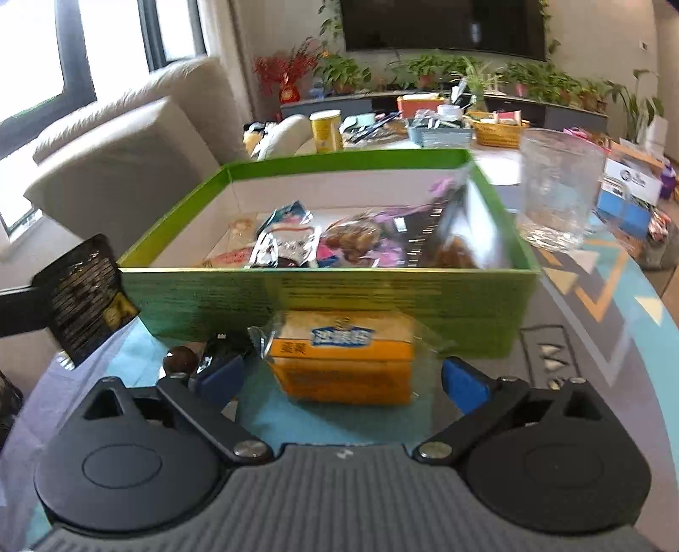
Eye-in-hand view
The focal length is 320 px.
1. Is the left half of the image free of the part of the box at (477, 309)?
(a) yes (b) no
a
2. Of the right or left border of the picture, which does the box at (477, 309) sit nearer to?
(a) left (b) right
b
